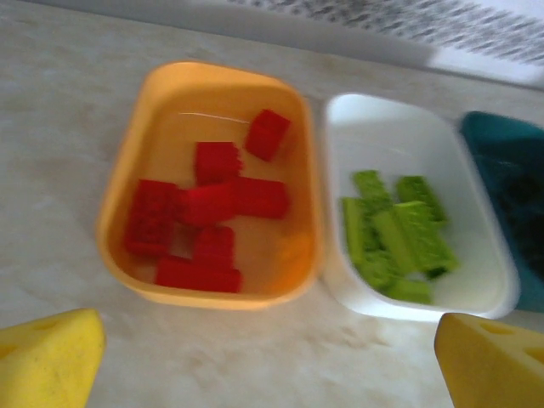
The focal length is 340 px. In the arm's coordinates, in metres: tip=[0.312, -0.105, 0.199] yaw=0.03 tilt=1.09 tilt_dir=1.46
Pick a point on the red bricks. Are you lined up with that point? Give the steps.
Red bricks: at (212, 204)
Spot straight below the gripper: (202, 397)
Offset right in the image ≈ -0.012 m, after correcting for the viewing angle (in raw pixels, the point is right of the landing spot)
Offset up in the image ≈ 0.138 m
Image right, in the arm's axes = (cos(yaw), sin(yaw)) = (cos(0.03), sin(0.03)) = (1.000, 0.030)
Image up, in the arm's axes = (-sin(yaw), cos(yaw)) = (-0.030, 1.000)
Move = offset right × image right + offset up × image up = -0.012 × (1.000, 0.030) + 0.138 × (-0.030, 1.000) = (-0.016, 0.138) m
New position = tip + move = (0.312, -0.105) + (-0.016, 0.138) = (0.296, 0.033) m
Length of the move = √((-0.016)² + 0.138²) = 0.139 m
Lined up (within 0.02 m)? 0.139 ≥ 0.02, so no
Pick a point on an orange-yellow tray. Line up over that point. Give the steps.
Orange-yellow tray: at (128, 162)
Spot straight below the gripper: (202, 397)
Offset right in the image ≈ -0.084 m
Offset up in the image ≈ 0.160 m
Image right, in the arm's axes = (cos(yaw), sin(yaw)) = (cos(0.03), sin(0.03)) = (1.000, 0.030)
Image up, in the arm's axes = (-sin(yaw), cos(yaw)) = (-0.030, 1.000)
Move = offset right × image right + offset up × image up = -0.084 × (1.000, 0.030) + 0.160 × (-0.030, 1.000) = (-0.089, 0.157) m
New position = tip + move = (0.312, -0.105) + (-0.089, 0.157) = (0.223, 0.052) m
Length of the move = √((-0.089)² + 0.157²) = 0.180 m
Lined up before the move (within 0.02 m)? 0.180 ≥ 0.02, so no
